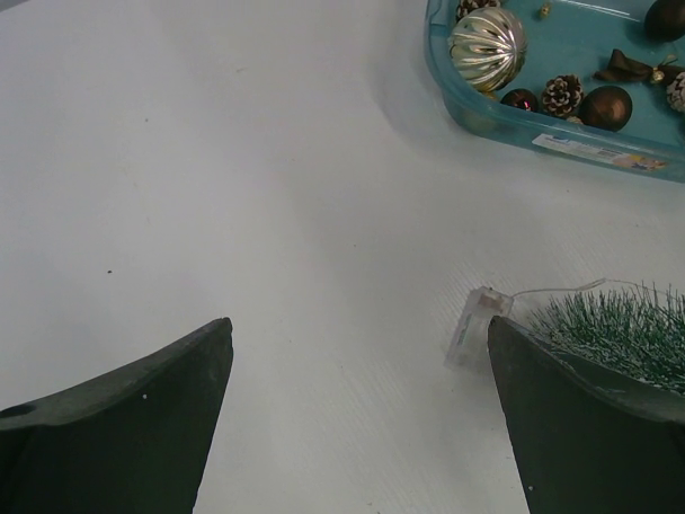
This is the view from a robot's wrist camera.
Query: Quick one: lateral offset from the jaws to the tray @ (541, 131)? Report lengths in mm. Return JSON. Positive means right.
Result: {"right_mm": 156}
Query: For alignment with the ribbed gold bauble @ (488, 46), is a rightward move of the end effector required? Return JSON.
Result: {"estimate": true}
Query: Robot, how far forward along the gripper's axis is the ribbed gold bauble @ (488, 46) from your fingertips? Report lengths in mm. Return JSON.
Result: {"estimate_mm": 340}
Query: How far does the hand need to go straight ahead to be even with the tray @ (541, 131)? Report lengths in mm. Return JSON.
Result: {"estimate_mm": 255}
